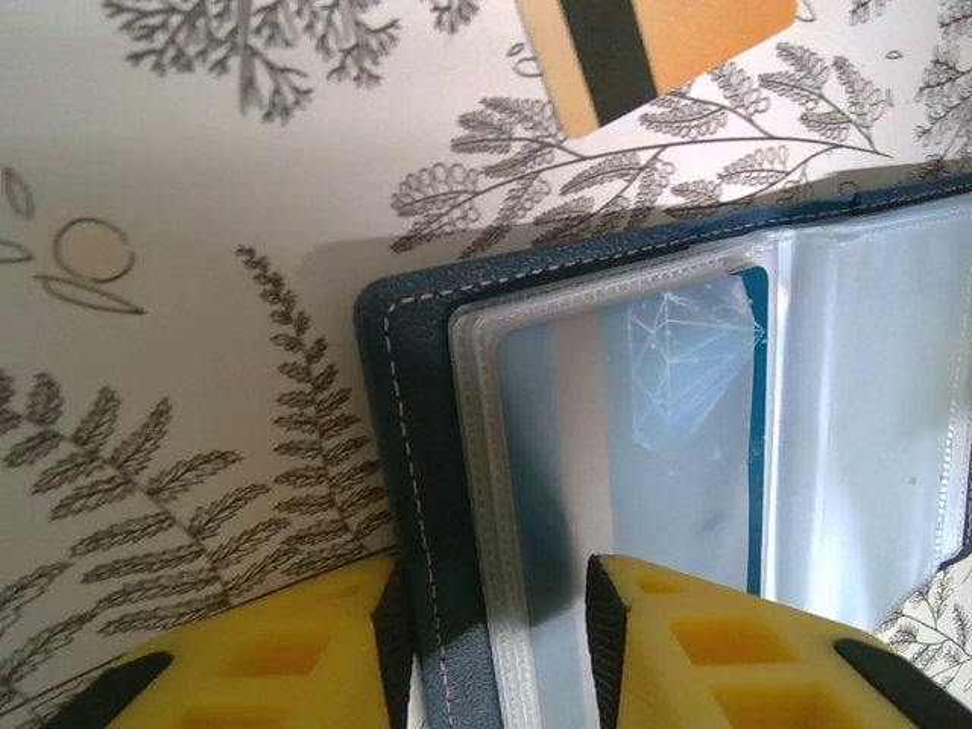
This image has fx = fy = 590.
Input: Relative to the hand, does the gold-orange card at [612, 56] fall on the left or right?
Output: right
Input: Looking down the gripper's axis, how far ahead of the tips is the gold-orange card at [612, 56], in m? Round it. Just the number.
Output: 0.03
